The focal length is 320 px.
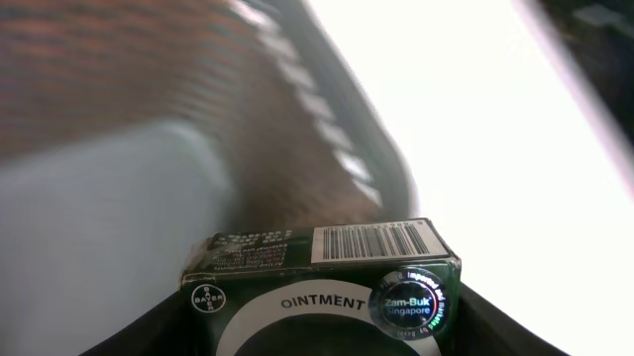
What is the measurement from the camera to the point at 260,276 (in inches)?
2.76

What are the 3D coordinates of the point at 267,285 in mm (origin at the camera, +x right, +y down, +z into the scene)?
(-11, 23, 70)

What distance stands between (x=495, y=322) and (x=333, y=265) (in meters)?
0.04

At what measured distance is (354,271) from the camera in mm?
69

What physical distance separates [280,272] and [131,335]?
1.26 inches

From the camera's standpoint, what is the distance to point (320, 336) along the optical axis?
0.07m

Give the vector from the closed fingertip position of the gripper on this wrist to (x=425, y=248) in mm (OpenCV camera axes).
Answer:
(25, -18, -24)

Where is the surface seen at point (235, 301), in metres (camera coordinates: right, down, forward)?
(-0.019, 0.027, 0.071)

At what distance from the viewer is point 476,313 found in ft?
0.23

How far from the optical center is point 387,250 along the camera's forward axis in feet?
0.24

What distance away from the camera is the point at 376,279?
0.227 ft

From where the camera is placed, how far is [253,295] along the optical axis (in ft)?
0.23

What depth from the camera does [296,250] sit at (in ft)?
0.25

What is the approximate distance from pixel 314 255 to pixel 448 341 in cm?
3.8

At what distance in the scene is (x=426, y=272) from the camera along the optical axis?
0.07 metres

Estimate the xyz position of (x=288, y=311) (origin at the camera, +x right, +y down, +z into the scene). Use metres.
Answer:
(-0.007, 0.029, 0.071)

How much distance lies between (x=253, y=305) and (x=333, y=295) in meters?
0.02

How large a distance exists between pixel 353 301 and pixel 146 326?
4.4 cm
